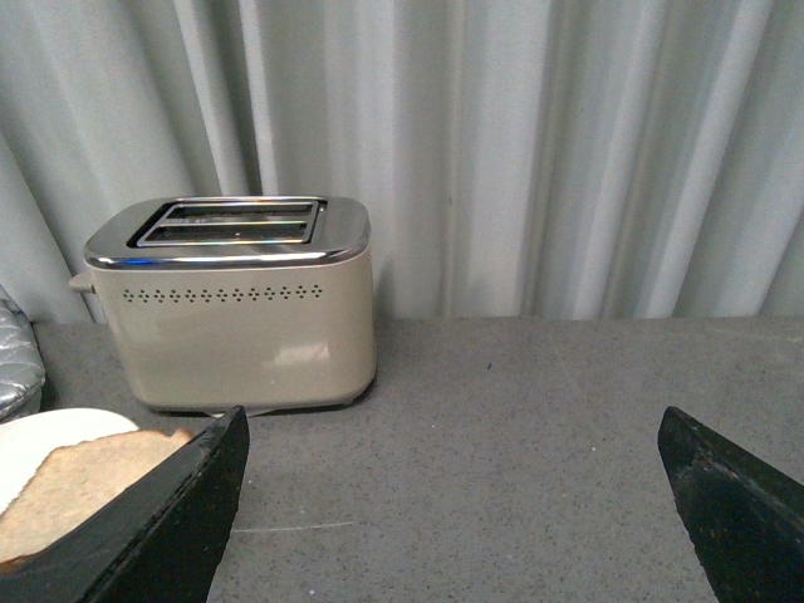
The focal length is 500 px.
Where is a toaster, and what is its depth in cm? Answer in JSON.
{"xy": [233, 308], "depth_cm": 43.5}
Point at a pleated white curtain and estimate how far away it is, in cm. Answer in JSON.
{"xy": [540, 151], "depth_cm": 56.7}
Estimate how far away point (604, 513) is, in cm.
40.8
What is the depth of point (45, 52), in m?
0.501
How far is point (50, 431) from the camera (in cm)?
41.5
